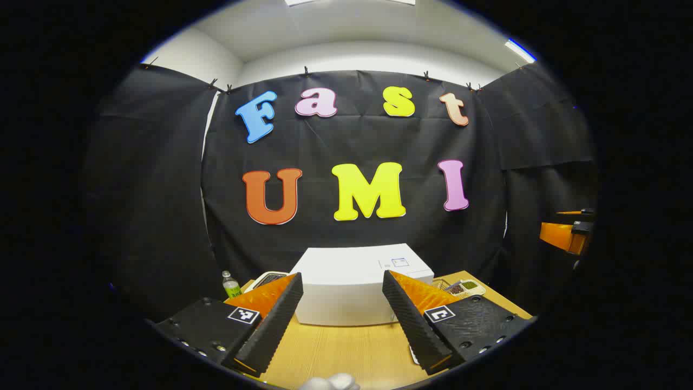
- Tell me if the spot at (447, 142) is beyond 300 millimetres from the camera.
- yes
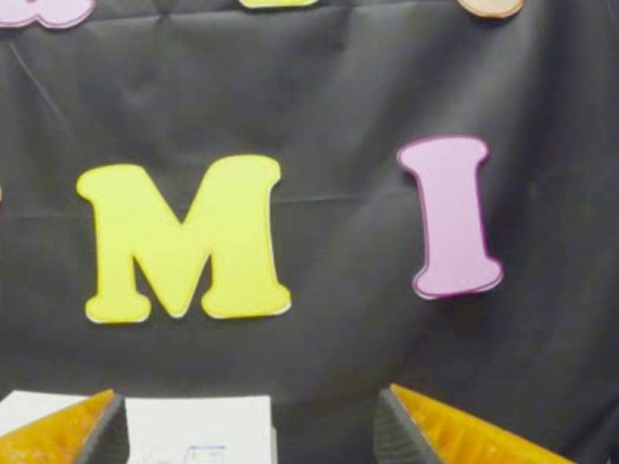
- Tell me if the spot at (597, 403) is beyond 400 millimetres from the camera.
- yes
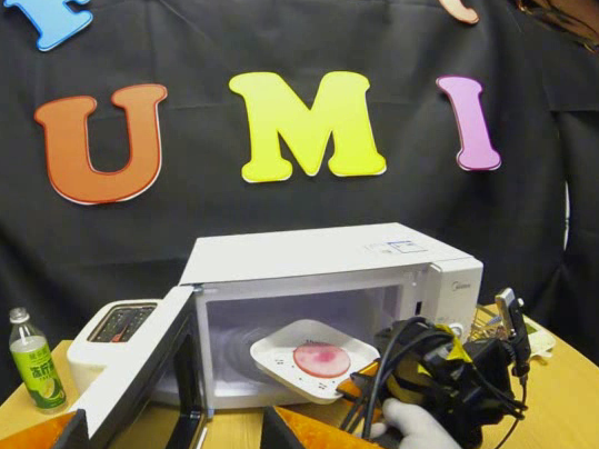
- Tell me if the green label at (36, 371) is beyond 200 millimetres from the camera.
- yes
